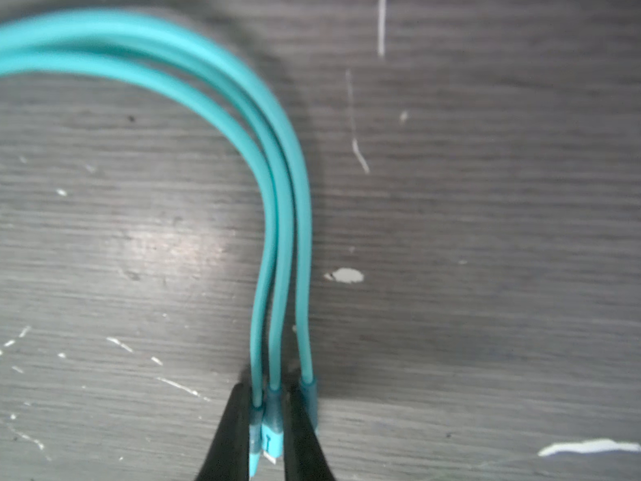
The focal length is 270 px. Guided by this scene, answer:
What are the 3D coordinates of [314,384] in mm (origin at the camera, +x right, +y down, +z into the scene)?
(-3, 44, 90)

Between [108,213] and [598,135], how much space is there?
11.2cm

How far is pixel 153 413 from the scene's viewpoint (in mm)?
98

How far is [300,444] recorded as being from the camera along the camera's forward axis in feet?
0.22

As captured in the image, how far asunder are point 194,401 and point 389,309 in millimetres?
78

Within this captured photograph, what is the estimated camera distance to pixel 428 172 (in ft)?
0.21

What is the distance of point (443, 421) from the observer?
0.333 ft

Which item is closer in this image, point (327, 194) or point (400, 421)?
point (327, 194)

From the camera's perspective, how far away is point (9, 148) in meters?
0.06

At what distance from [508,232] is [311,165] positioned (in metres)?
0.05

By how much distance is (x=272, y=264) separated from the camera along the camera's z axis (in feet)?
0.24

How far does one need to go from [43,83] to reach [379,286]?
9.2 cm

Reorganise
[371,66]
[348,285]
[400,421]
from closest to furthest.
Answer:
[371,66]
[348,285]
[400,421]

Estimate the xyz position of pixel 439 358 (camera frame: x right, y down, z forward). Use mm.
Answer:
(35, 34, 89)

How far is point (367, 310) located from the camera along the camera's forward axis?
81 millimetres

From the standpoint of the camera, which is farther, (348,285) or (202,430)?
(202,430)

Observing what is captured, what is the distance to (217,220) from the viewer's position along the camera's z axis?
67 millimetres

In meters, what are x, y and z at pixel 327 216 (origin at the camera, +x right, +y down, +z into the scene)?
(0.001, -0.005, 0.069)

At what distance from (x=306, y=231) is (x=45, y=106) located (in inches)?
2.60

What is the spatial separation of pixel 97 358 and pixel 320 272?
85mm

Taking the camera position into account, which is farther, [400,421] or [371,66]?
[400,421]

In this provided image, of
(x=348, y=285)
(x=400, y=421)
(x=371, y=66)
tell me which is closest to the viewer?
(x=371, y=66)

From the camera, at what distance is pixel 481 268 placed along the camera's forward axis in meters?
0.08
